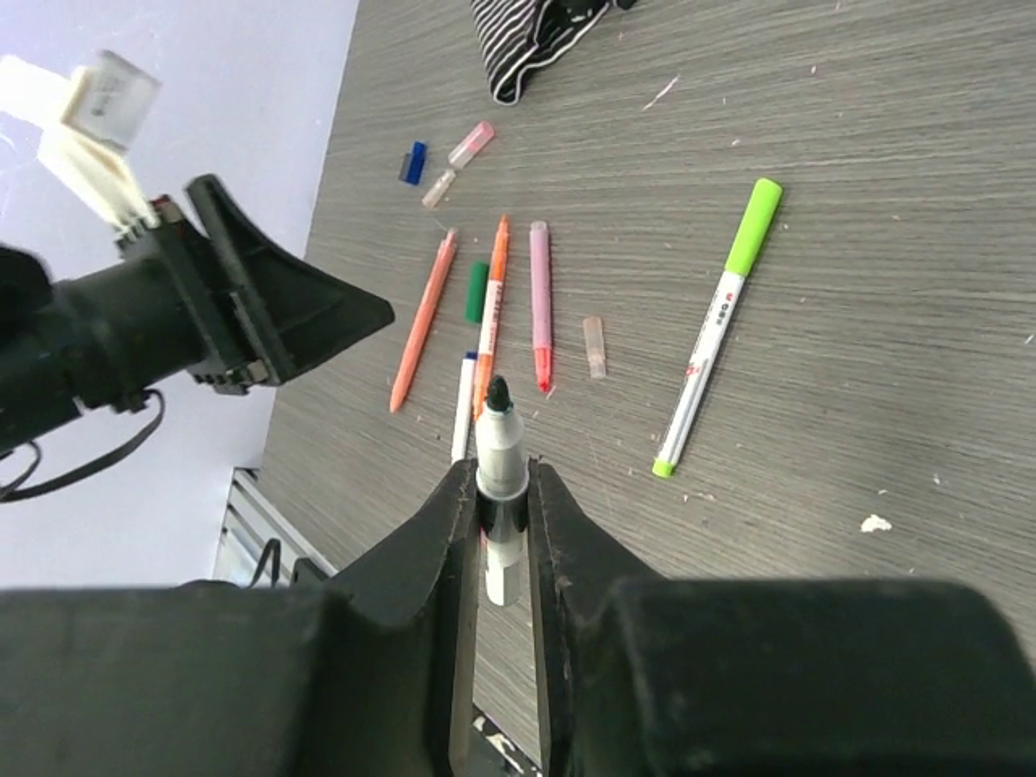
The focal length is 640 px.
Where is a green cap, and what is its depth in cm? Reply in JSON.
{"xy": [756, 224], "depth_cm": 27.7}
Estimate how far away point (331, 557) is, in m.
0.55
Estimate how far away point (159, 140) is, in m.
0.60
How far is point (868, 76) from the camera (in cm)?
26.0
